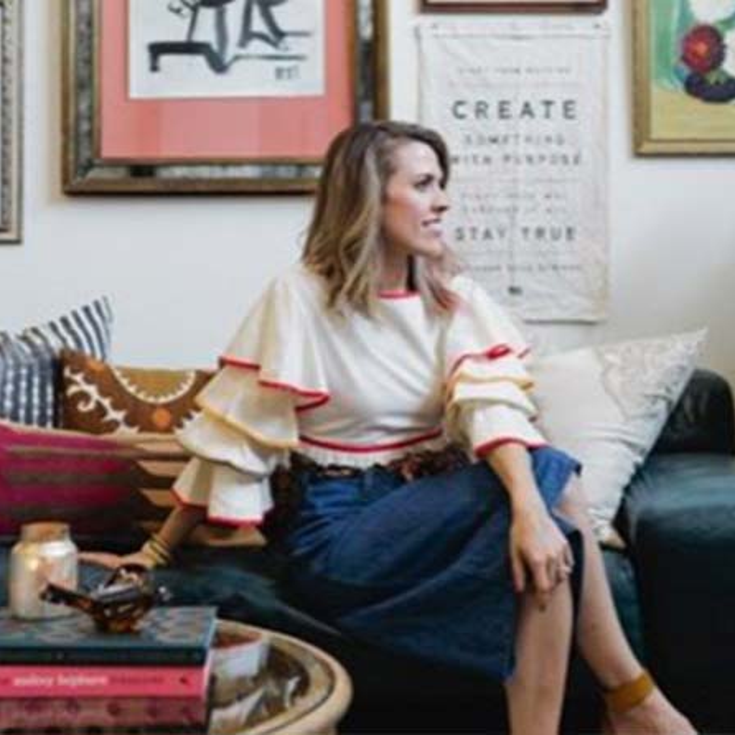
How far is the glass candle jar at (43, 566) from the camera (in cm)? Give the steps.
Edges: (43, 521), (43, 618)
True size ≈ 11.2 cm
Size in pixels = 618 − 521 = 97 px
Focal length ≈ 1180 px
Depth = focal length × true size / size in pixels = 1180 × 11.2 / 97 = 136.2 cm
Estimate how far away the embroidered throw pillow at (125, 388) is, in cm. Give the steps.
Edges: (58, 360), (208, 381)
True size ≈ 28.6 cm
Size in pixels = √((208 − 58)² + (381 − 360)²) = 151 px
Depth = focal length × true size / size in pixels = 1180 × 28.6 / 151 = 223.5 cm
